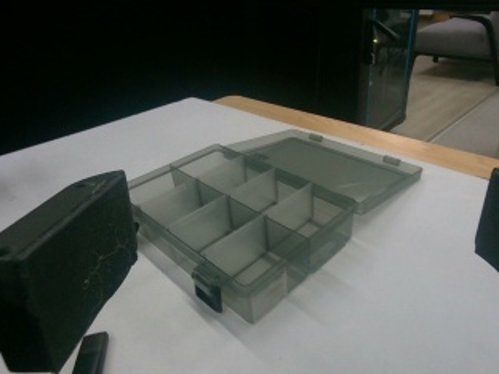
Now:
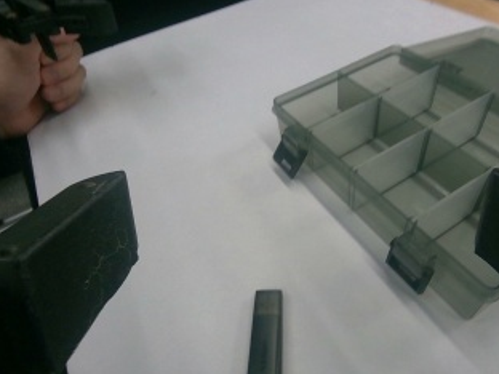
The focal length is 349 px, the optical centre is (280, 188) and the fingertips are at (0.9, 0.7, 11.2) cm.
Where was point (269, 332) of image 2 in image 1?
[90, 365]
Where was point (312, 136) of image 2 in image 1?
[140, 210]
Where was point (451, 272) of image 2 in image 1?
[228, 285]
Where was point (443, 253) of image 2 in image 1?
[223, 273]
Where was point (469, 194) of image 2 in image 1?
[252, 233]
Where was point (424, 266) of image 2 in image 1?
[211, 285]
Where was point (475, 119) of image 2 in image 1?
[270, 187]
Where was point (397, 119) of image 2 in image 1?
[210, 192]
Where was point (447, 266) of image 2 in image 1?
[227, 282]
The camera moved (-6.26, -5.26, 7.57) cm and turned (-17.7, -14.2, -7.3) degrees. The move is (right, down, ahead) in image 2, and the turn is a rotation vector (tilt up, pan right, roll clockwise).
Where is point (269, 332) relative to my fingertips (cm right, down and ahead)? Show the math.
In image 1: (90, 365)
Lens distortion: small
Corrected for the turn = (90, 365) rotated by (17.7, 14.2, 7.3) degrees = (191, 219)
Disparity in y = 219 - 332 = -113 px
Pixels from centre = 219 - 188 = 31 px
Depth = (focal length * move down - pixels from centre * move ahead) / disparity = (349 * (-5.26) - 31 * 7.57) / (-113) = (-1835.74 - 234.67) / (-113) = -2070.41 / (-113) = 18.3 cm
Right of the camera = (x - centre x) * depth / focal length = (269 - 280) * 18.3 / 349 = -0.6 cm
Down from the camera = (y - centre y) * depth / focal length = (332 - 188) * 18.3 / 349 = 7.6 cm
Offset = (right, down, depth) - fingertips = (-0.6, 7.6, 18.3) - (0.9, 0.7, 11.2) = (-1.5, 6.9, 7.1) cm
Between the fingers? no
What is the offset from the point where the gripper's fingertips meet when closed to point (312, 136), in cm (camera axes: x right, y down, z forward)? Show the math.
In image 1: (140, 210)
Lens distortion: small
Corrected for the turn = (140, 210) rotated by (17.7, 14.2, 7.3) degrees = (236, 90)
Disparity in x = 236 - 312 = -76 px
Pixels from centre = 236 - 280 = -44 px
Depth = (focal length * move right - pixels from centre * move ahead) / disparity = (349 * (-6.26) - (-44) * 7.57) / (-76) = (-2184.74 - (-333.08)) / (-76) = -1851.66 / (-76) = 24.4 cm
Right of the camera = (x - centre x) * depth / focal length = (312 - 280) * 24.4 / 349 = 2.2 cm
Down from the camera = (y - centre y) * depth / focal length = (136 - 188) * 24.4 / 349 = -3.6 cm
Offset = (right, down, depth) - fingertips = (2.2, -3.6, 24.4) - (0.9, 0.7, 11.2) = (1.3, -4.3, 13.2) cm
Between the fingers? no
